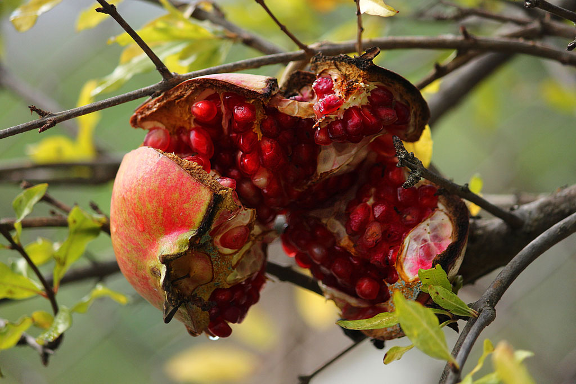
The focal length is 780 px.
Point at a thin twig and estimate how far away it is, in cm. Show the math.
Pixel: (448, 184)
Endpoints: (394, 146), (521, 225)
Span in the image = sqrt((521 - 394)^2 + (225 - 146)^2) = 150 px
True span ≈ 4.2 cm
Distance = focal length * true span / span in the image = 780 * 4.2 / 150 = 21.8 cm
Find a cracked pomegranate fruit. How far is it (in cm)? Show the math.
Pixel: (269, 175)
Endpoints: (111, 215), (453, 198)
Span in the image = sqrt((453 - 111)^2 + (215 - 198)^2) = 342 px
True span ≈ 10.4 cm
Distance = focal length * true span / span in the image = 780 * 10.4 / 342 = 23.7 cm
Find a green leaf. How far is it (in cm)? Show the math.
Pixel: (75, 240)
Endpoints: (54, 289), (89, 215)
Span in the image = sqrt((89 - 54)^2 + (289 - 215)^2) = 82 px
True span ≈ 2.9 cm
Distance = focal length * true span / span in the image = 780 * 2.9 / 82 = 27.6 cm
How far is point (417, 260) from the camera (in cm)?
23.2
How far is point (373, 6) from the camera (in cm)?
22.6
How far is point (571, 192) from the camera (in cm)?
24.7
